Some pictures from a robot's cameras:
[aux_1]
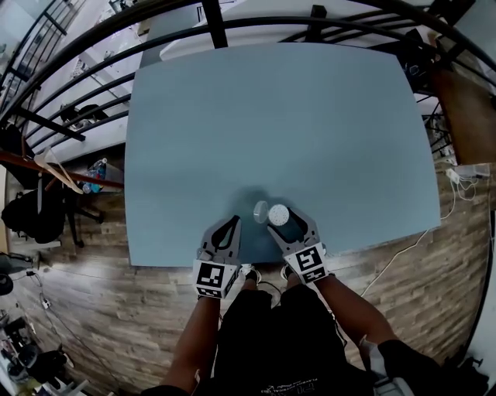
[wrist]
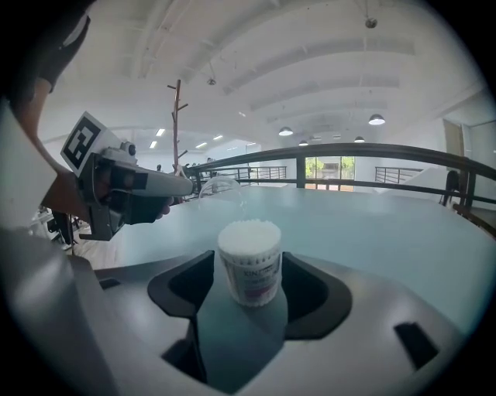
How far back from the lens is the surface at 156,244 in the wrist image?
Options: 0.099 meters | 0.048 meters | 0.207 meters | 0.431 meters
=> 0.207 meters
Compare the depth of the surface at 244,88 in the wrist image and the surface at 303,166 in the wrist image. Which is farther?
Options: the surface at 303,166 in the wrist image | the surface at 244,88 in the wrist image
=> the surface at 244,88 in the wrist image
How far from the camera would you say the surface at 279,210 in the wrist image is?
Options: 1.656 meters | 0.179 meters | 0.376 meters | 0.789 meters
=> 0.376 meters
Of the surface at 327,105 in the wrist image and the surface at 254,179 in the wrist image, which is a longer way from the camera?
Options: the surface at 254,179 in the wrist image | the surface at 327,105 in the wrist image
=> the surface at 327,105 in the wrist image
